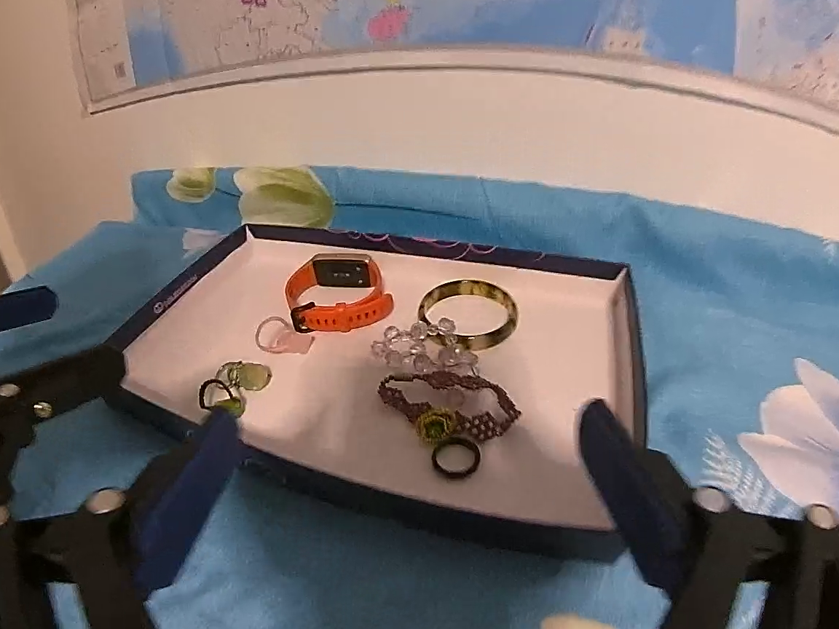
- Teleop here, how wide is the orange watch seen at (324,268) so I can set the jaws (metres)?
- 0.071 metres, roughly.
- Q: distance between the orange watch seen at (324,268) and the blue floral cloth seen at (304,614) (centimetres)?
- Estimated: 22.3 centimetres.
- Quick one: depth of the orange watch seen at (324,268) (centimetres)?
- 30.9 centimetres.
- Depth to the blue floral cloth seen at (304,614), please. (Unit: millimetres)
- It's roughly 136 millimetres from the lens.
